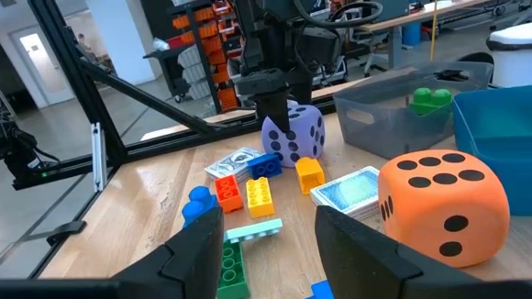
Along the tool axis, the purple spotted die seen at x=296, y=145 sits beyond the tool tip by 336 mm.
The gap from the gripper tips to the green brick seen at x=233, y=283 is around 195 mm.
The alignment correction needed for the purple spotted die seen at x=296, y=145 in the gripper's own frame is 74 mm right and 72 mm down.
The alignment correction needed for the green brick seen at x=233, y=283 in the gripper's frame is 17 mm left and 147 mm down.
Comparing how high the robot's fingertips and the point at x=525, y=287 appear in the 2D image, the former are higher.
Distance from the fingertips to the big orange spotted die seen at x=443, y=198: 189 mm.
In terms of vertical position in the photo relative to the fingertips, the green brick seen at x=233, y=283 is further down.
